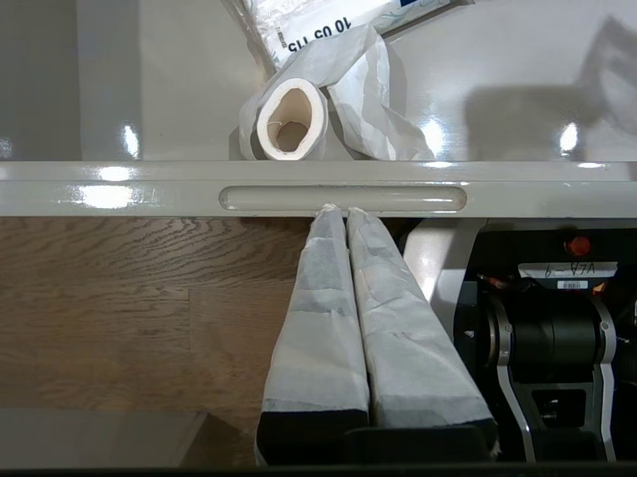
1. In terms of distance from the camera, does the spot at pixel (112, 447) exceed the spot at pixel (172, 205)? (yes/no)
Yes
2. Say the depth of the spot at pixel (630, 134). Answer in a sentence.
The camera sees the spot at pixel (630, 134) at a depth of 43 cm.
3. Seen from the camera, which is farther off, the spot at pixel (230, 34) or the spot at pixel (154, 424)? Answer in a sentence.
Between the spot at pixel (230, 34) and the spot at pixel (154, 424), the greater distance from the camera belongs to the spot at pixel (154, 424).
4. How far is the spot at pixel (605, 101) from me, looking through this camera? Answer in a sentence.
The distance from the camera to the spot at pixel (605, 101) is 42 cm.
